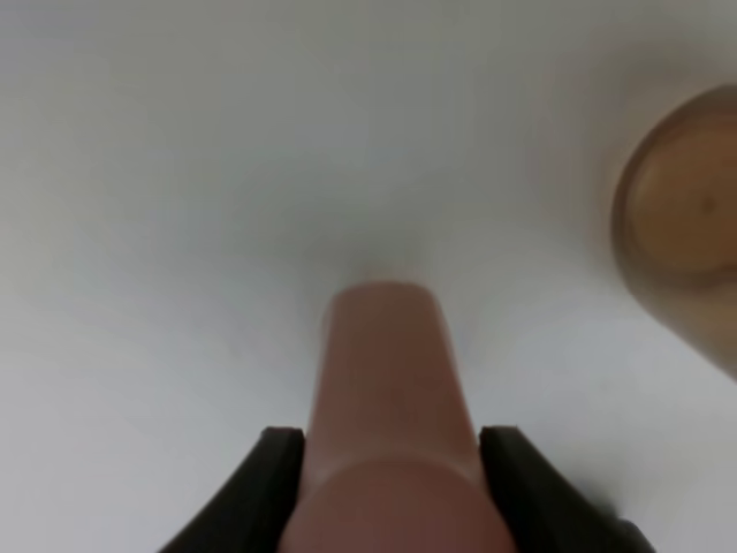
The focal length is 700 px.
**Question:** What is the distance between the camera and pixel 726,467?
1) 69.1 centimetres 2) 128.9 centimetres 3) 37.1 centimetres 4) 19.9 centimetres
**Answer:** 4)

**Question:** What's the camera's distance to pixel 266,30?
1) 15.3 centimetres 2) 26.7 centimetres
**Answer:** 1)

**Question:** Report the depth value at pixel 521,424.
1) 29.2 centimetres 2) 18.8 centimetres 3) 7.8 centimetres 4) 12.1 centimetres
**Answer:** 2)

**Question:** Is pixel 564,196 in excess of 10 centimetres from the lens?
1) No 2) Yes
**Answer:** 2)

